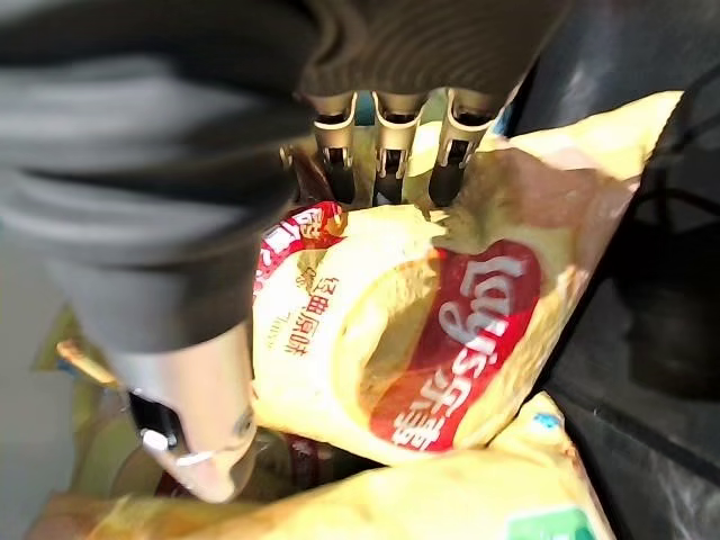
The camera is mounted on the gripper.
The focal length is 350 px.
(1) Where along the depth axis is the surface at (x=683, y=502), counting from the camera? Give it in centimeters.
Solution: 12.5 cm
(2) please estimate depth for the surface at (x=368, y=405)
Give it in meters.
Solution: 0.131 m
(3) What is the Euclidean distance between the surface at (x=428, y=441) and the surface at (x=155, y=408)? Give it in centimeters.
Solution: 10.4 cm
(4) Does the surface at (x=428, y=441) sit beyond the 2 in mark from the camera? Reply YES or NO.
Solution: YES
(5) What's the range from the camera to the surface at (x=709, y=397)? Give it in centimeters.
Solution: 12.5 cm
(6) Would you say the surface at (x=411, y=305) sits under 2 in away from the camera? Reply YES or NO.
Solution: NO
